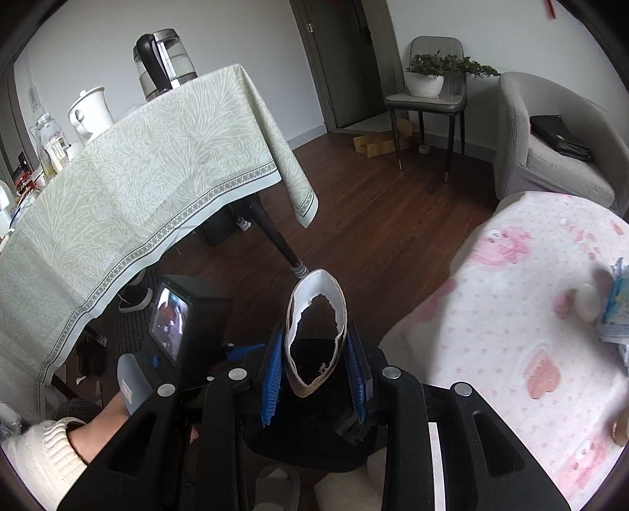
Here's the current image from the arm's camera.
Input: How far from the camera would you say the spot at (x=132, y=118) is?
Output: The camera is 273 millimeters from the spot at (x=132, y=118).
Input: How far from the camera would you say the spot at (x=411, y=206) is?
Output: The camera is 1033 millimeters from the spot at (x=411, y=206).
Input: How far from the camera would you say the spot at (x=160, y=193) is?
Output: The camera is 378 millimeters from the spot at (x=160, y=193).
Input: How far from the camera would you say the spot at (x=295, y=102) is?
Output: The camera is 1737 millimeters from the spot at (x=295, y=102).
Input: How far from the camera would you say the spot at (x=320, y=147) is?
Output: The camera is 1849 millimeters from the spot at (x=320, y=147).
